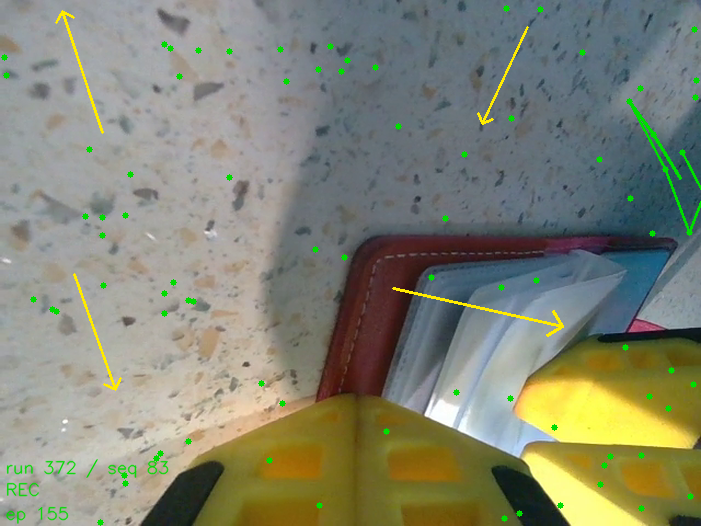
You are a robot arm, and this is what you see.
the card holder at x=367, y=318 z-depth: 8.3 cm
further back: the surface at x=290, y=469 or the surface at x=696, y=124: the surface at x=696, y=124
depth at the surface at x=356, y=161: 6.8 cm
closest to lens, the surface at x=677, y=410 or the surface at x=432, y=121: the surface at x=432, y=121
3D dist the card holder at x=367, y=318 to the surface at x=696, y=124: 14.1 cm
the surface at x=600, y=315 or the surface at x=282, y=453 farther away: the surface at x=600, y=315
